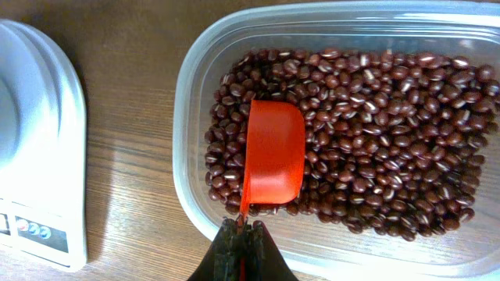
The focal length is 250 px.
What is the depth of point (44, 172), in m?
0.219
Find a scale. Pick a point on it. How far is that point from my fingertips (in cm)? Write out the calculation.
Where the fingertips would meet: at (247, 233), depth ≈ 9.5 cm
Scale: at (42, 102), depth ≈ 19.7 cm
Ahead = object depth - fingertip depth = 19.7 - 9.5 = 10.2 cm
Right of the fingertips ≈ -16.1 cm
Down from the fingertips ≈ -6.4 cm
Straight-line distance = √(ahead² + right² + down²) = √(10.2² + (-16.1)² + (-6.4)²) = 20.1 cm
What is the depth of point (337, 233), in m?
0.182
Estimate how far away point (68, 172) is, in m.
0.218
